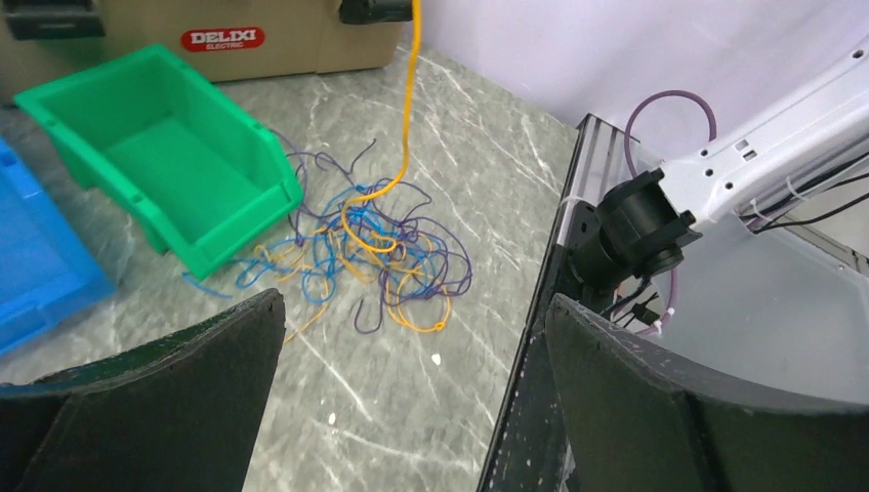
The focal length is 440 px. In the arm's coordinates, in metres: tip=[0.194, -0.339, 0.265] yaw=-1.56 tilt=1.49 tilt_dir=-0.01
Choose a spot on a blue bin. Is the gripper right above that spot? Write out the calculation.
Blue bin: pixel (55, 282)
Spot straight below the gripper: (328, 441)
Offset right in the picture ≈ -0.198 m
Offset up in the picture ≈ 0.074 m
Picture right, in the arm's axes = (cos(yaw), sin(yaw)) = (cos(-1.56), sin(-1.56)) = (0.011, -1.000)
Picture up, in the arm's axes = (-sin(yaw), cos(yaw)) = (1.000, 0.011)
Move = offset right · picture right + offset up · picture up = -0.198 · (0.011, -1.000) + 0.074 · (1.000, 0.011) = (0.072, 0.199) m
Target = tip + move = (0.194, -0.339) + (0.072, 0.199) = (0.266, -0.140) m
Length of the move = √(0.072² + 0.199²) = 0.212 m
Lined up (within 0.02 m)? 0.212 ≥ 0.02, so no
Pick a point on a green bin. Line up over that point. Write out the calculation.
Green bin: pixel (155, 138)
Spot straight below the gripper: (328, 441)
Offset right in the picture ≈ -0.206 m
Offset up in the picture ≈ 0.257 m
Picture right, in the arm's axes = (cos(yaw), sin(yaw)) = (cos(-1.56), sin(-1.56)) = (0.011, -1.000)
Picture up, in the arm's axes = (-sin(yaw), cos(yaw)) = (1.000, 0.011)
Move = offset right · picture right + offset up · picture up = -0.206 · (0.011, -1.000) + 0.257 · (1.000, 0.011) = (0.255, 0.209) m
Target = tip + move = (0.194, -0.339) + (0.255, 0.209) = (0.449, -0.130) m
Length of the move = √(0.255² + 0.209²) = 0.330 m
Lined up before the move (within 0.02 m)? 0.330 ≥ 0.02, so no
